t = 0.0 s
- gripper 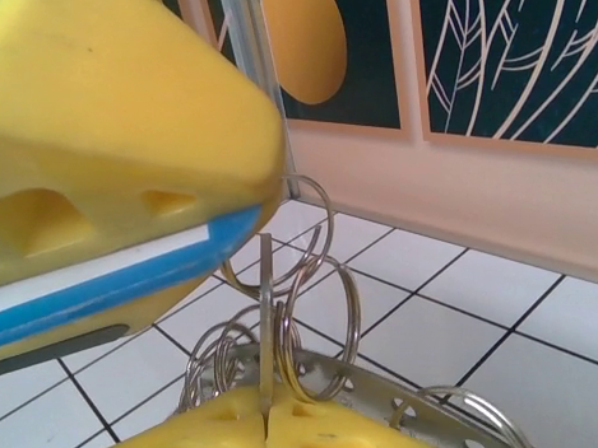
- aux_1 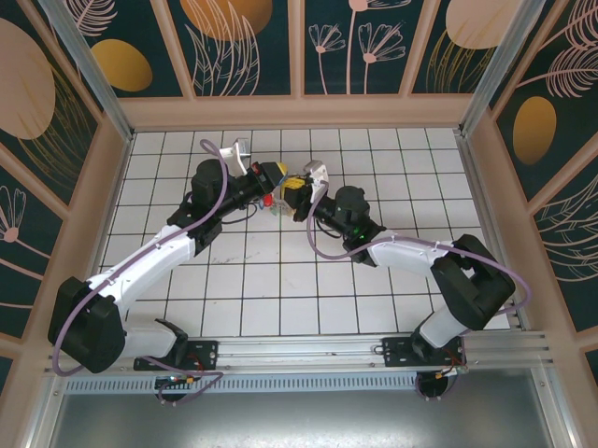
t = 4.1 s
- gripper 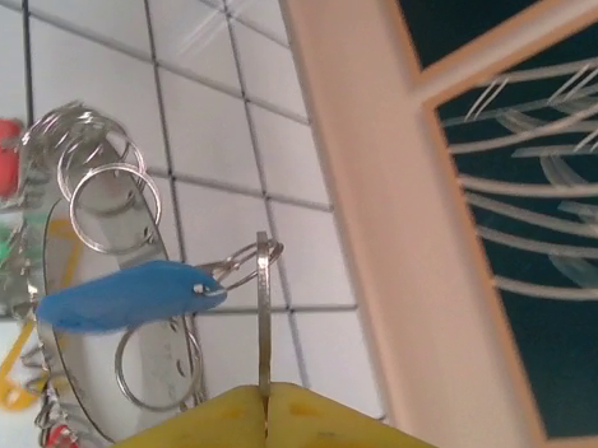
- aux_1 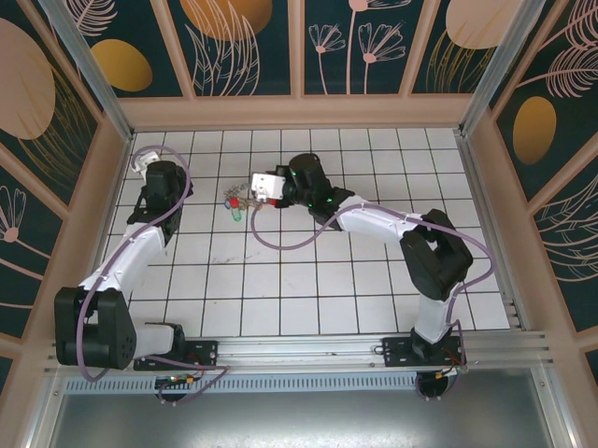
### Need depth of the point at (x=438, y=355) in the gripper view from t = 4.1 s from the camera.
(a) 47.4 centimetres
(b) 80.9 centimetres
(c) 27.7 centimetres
a

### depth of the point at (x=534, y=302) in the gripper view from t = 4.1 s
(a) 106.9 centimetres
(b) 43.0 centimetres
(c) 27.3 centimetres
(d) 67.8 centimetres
b

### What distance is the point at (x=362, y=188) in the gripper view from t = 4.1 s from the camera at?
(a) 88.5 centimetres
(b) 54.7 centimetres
b

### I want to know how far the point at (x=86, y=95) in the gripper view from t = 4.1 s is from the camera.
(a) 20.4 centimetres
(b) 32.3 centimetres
b

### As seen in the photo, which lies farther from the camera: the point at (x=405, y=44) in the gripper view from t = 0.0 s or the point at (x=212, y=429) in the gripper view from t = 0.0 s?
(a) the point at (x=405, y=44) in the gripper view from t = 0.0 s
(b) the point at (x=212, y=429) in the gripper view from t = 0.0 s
a

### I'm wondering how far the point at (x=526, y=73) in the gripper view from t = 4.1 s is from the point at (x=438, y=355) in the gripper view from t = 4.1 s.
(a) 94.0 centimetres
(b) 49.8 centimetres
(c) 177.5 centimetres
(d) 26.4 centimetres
d

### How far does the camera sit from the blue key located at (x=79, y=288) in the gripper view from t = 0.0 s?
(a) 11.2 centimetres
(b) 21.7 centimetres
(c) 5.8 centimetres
c

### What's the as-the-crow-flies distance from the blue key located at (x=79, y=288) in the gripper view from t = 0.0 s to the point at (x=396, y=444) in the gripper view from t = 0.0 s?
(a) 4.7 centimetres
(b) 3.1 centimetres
a

